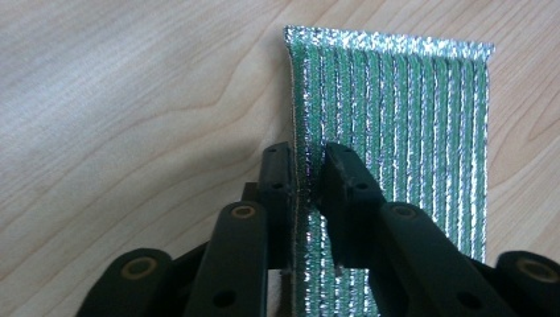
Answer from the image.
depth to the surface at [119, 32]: 10.2 centimetres
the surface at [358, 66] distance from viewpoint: 10.9 centimetres
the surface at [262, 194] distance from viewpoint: 7.5 centimetres
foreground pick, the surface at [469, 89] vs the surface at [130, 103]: the surface at [130, 103]
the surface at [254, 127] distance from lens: 11.6 centimetres
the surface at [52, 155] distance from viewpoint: 9.8 centimetres
